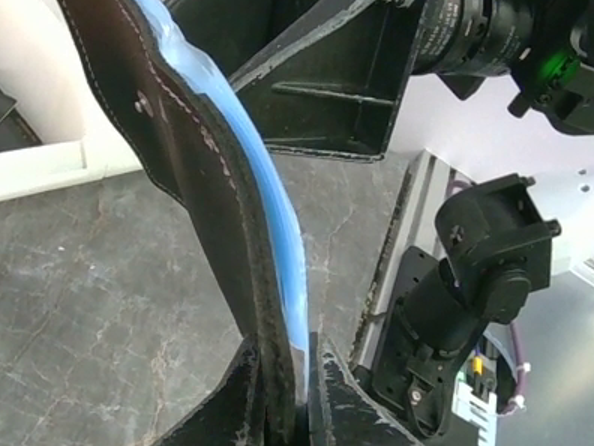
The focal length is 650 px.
What's the camera depth reading for the white bin at pixel (33, 18), in cm?
46.3
Which one is farther, camera-wise: pixel (437, 98) or pixel (180, 47)?
pixel (437, 98)
Which is further into the scene, pixel (527, 445) or pixel (557, 236)?
pixel (527, 445)
